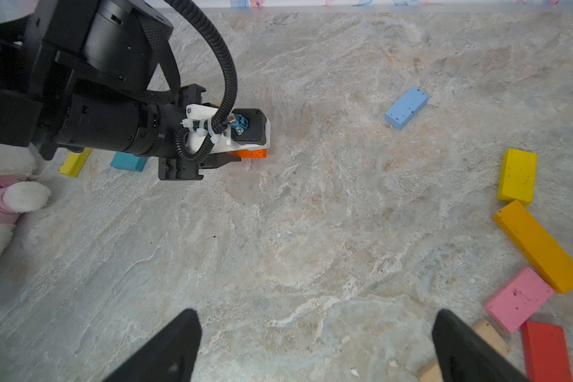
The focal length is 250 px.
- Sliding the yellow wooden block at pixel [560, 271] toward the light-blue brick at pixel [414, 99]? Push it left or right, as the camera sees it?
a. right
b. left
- b.
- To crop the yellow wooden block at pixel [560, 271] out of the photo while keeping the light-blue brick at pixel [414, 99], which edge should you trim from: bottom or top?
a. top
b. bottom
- b.
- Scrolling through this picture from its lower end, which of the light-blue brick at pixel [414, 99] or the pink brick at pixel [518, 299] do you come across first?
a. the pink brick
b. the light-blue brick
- a.
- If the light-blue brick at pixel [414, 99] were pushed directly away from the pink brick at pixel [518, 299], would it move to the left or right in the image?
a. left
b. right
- a.
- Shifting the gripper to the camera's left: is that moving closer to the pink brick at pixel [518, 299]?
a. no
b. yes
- a.
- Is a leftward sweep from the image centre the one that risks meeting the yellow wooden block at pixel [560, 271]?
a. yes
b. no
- b.
